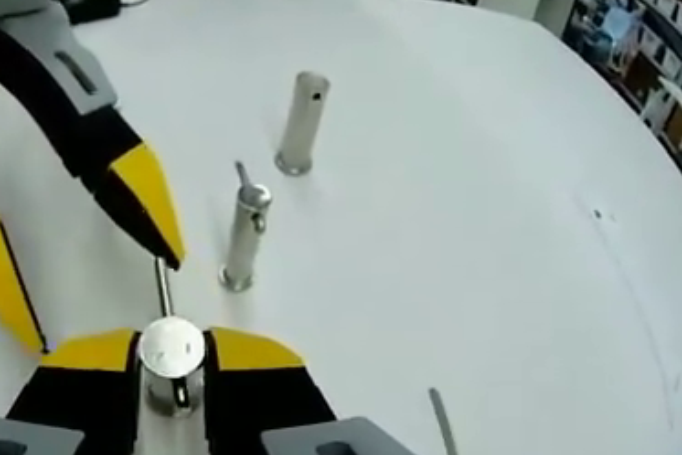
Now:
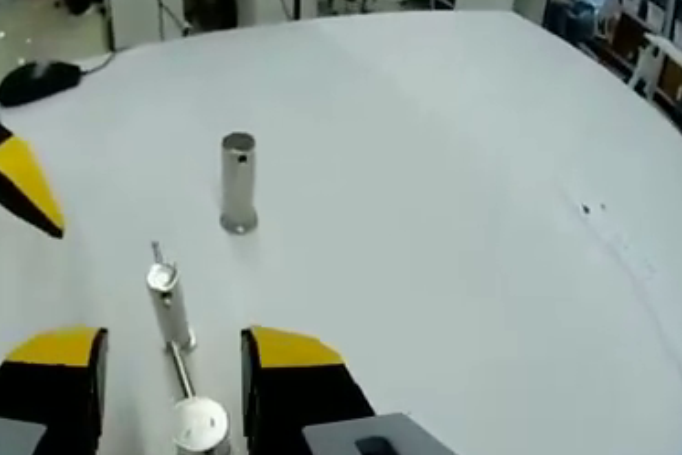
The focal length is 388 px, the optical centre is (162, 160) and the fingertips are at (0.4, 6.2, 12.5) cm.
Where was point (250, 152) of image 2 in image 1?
[323, 92]
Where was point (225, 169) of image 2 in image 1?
[295, 105]
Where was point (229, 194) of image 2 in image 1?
[292, 133]
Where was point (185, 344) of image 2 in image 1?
[246, 279]
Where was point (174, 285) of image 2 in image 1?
[268, 207]
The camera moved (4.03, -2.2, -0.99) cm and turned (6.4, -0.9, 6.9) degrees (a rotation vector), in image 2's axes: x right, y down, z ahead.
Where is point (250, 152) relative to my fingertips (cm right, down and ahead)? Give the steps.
Match in image 1: (323, 92)
Lens distortion: too large to triangulate
Depth ≈ 21.3 cm
Right of the camera = (x - centre x) × depth / focal length = (250 - 162) × 21.3 / 388 = 4.8 cm
Down from the camera = (y - centre y) × depth / focal length = (152 - 160) × 21.3 / 388 = -0.4 cm
Offset = (right, down, depth) - fingertips = (4.8, -0.4, 21.3) - (0.4, 6.2, 12.5) = (4.4, -6.6, 8.8) cm
Between the fingers? no
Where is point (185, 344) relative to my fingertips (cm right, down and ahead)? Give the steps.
Match in image 1: (246, 279)
Lens distortion: large, but it has little effect on this depth
Corrected for the turn = (246, 279) rotated by (-6.4, 0.9, -6.9) degrees = (273, 317)
Parallax in x = 273 - 185 = 88 px
Pixels from centre = 273 - 162 = 111 px
Depth = (focal length × move right - pixels from centre × move ahead) / parallax = (388 × 4.03 - 111 × (-0.99)) / 88 = (1563.64 - (-109.89)) / 88 = 1673.53 / 88 = 19.0 cm
Right of the camera ≈ 1.2 cm
Down from the camera ≈ 9.8 cm
Offset = (right, down, depth) - fingertips = (1.2, 9.8, 19.0) - (0.4, 6.2, 12.5) = (0.8, 3.6, 6.5) cm
Between the fingers? no
